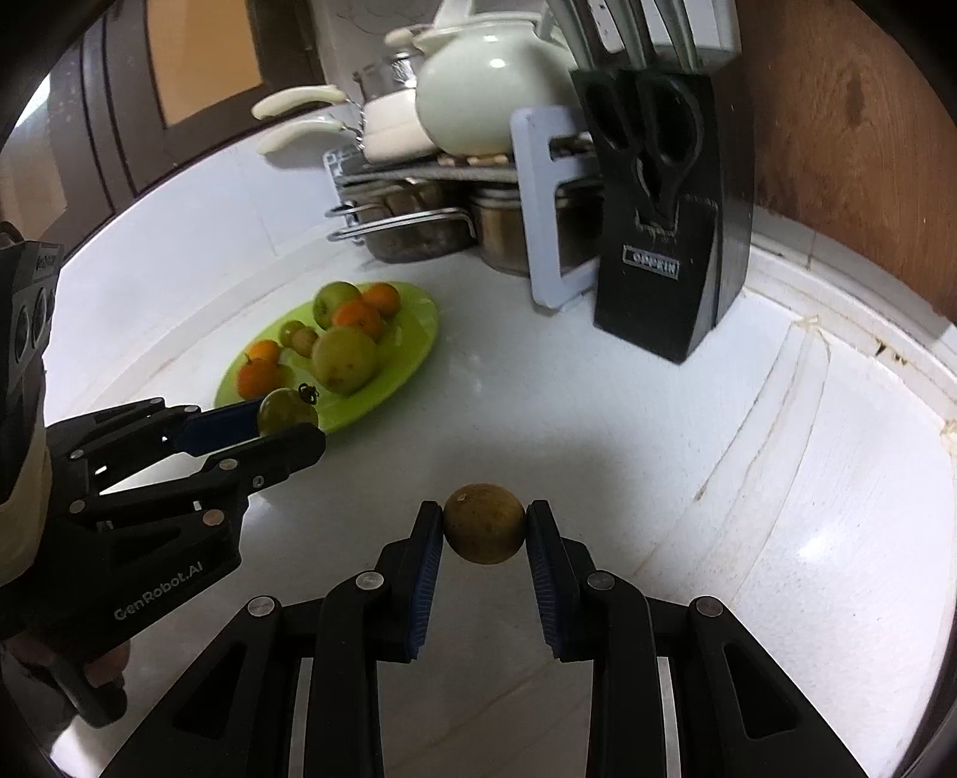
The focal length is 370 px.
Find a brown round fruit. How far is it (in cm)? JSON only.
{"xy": [483, 519], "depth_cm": 10.7}
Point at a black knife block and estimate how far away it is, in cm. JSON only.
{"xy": [669, 282], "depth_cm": 20.6}
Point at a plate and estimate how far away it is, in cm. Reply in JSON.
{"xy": [407, 342], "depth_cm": 28.0}
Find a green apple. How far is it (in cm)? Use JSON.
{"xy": [337, 292], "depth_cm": 29.6}
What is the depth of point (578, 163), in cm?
22.0
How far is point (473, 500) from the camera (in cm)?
11.1
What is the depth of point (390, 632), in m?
0.065
